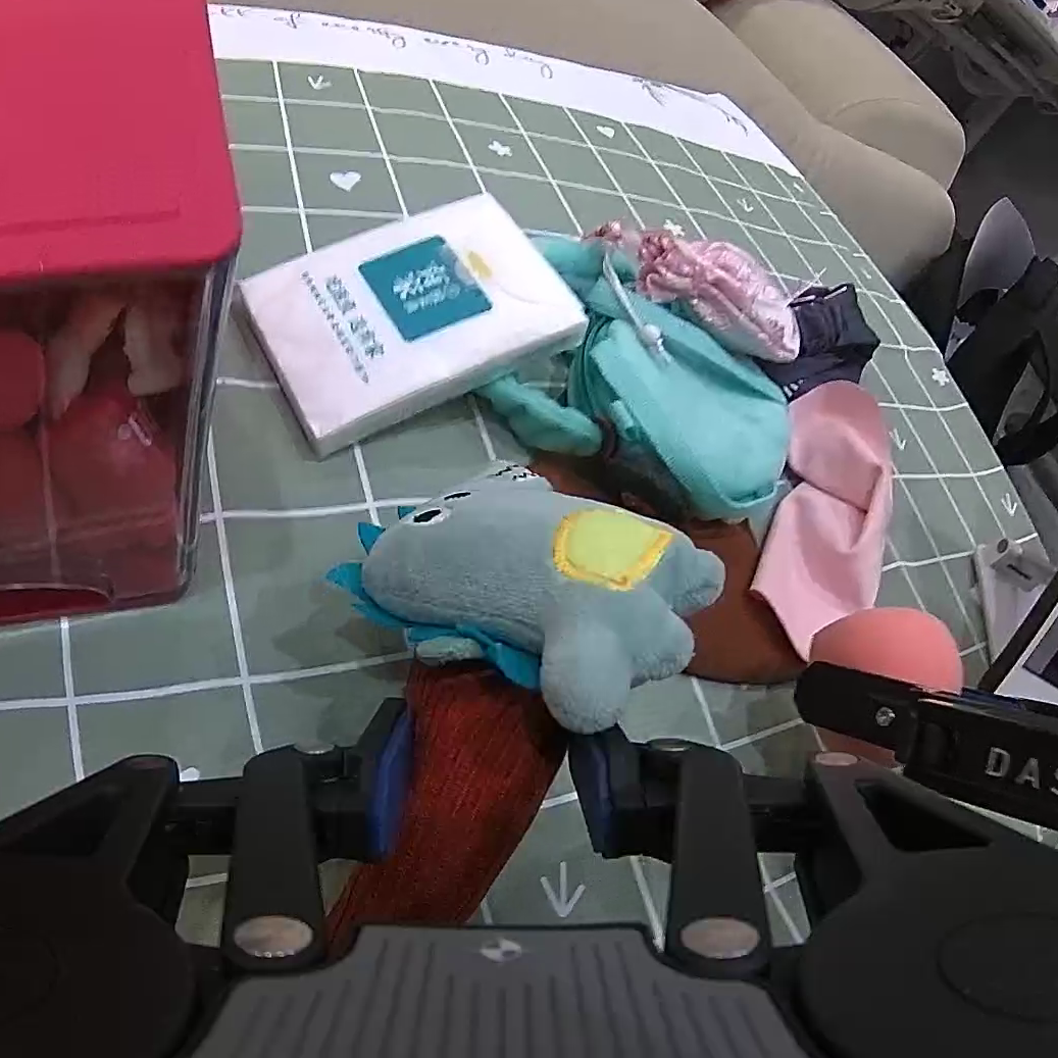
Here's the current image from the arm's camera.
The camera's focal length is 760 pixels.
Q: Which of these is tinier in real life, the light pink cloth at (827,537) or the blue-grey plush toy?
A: blue-grey plush toy
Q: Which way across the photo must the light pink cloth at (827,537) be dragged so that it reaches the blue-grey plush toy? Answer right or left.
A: left
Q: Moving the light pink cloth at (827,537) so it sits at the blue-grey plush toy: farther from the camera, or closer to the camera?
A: closer
